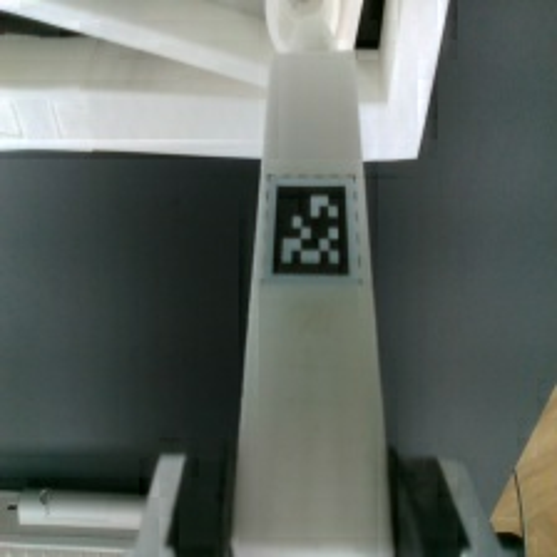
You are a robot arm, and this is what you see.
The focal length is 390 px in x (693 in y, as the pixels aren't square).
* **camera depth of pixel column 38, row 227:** 0.272 m.
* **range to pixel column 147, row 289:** 0.299 m.
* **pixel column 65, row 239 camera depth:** 0.277 m.
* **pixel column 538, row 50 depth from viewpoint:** 0.218 m.
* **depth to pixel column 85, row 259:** 0.286 m.
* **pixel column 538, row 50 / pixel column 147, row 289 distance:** 0.268 m.
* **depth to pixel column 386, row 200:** 0.262 m.
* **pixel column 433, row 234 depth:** 0.275 m.
